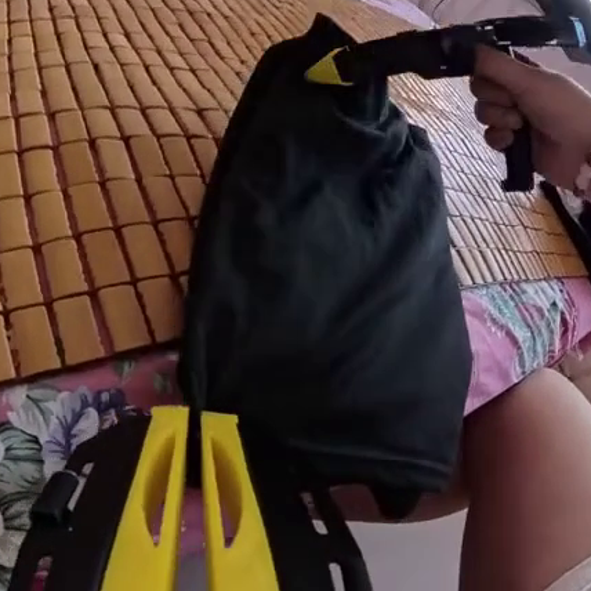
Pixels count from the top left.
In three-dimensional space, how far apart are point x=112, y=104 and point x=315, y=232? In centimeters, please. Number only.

19.6

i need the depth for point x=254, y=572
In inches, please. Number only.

2.4

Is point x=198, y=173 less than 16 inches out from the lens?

Yes

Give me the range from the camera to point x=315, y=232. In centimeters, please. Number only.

26.0

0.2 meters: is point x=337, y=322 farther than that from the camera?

Yes

